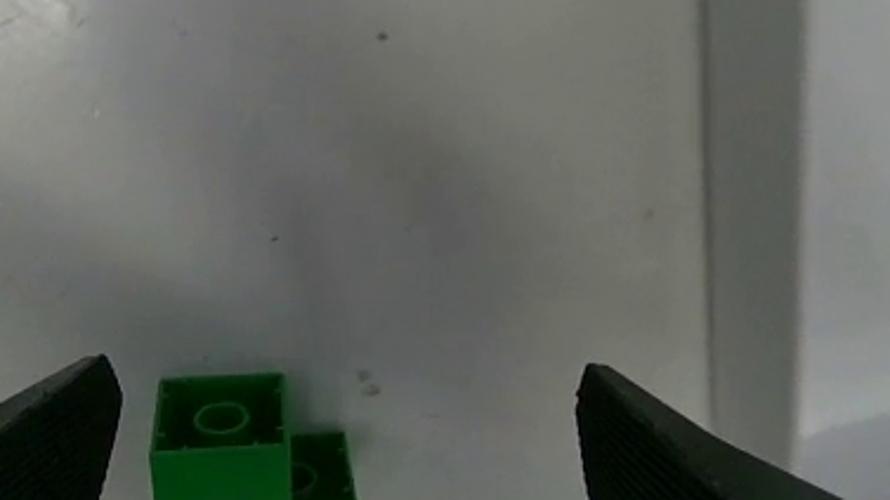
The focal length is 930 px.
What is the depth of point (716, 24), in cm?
21.0
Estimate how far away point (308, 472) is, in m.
0.23
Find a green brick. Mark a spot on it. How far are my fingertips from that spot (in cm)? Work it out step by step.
Where the fingertips would meet: at (342, 377), depth ≈ 14.9 cm
Green brick: at (246, 475), depth ≈ 21.1 cm
Forward = object depth − fingertip depth = 21.1 − 14.9 = 6.2 cm
Right of the fingertips ≈ -2.4 cm
Down from the fingertips ≈ 3.0 cm
Total distance = √(forward² + right² + down²) = √(6.2² + (-2.4)² + 3.0²) = 7.3 cm
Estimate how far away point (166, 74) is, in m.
0.20
